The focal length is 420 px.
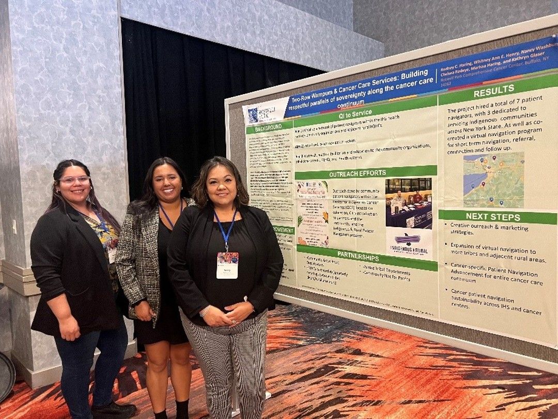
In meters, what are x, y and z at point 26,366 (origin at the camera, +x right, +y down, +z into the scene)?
(-1.63, 1.01, 2.73)

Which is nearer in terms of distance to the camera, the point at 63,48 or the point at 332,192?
the point at 332,192

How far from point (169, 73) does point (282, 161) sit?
6.45ft

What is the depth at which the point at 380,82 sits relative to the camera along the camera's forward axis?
146 cm

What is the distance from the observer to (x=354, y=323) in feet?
12.0

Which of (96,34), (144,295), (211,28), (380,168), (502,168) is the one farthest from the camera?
(211,28)

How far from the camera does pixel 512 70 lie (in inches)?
45.8

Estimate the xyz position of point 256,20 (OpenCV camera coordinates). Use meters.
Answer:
(-0.21, -1.73, 3.88)

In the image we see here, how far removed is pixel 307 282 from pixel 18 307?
211cm

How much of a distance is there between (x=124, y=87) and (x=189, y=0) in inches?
37.0

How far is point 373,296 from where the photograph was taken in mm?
1571

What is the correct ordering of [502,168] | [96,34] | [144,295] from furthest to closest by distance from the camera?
[96,34]
[144,295]
[502,168]

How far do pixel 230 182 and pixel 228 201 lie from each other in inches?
3.1

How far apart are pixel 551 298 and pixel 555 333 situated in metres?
0.10

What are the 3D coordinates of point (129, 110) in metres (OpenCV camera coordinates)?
(-1.09, -0.72, 3.10)

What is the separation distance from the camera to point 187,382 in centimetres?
207

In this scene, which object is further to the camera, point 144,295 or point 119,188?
point 119,188

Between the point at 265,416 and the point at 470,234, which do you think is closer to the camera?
the point at 470,234

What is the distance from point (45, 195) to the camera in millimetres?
2656

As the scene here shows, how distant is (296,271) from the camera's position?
186cm

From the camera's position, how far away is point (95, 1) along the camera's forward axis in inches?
111

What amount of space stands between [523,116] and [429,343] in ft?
7.77

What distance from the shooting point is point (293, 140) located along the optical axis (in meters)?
1.80
